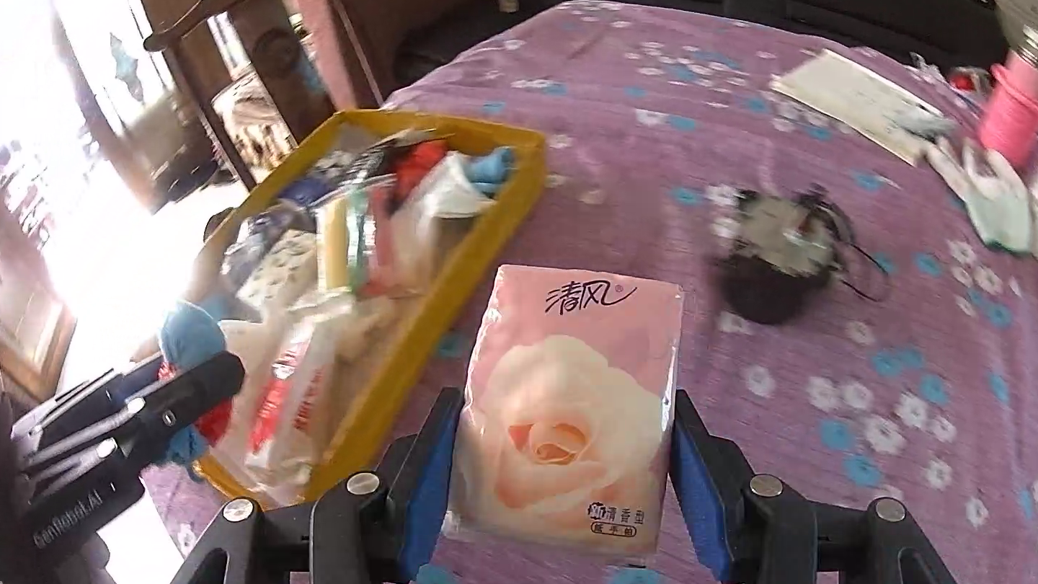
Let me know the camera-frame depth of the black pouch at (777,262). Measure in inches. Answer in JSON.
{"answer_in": 8.4}
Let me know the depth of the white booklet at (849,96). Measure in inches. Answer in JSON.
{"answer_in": 16.0}
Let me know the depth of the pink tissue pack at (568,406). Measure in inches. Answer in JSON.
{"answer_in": 4.0}
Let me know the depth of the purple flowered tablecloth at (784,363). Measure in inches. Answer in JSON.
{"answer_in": 9.0}
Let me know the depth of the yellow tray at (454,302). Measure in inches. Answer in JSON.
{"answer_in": 10.1}
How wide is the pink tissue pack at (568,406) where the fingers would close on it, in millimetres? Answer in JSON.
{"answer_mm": 52}
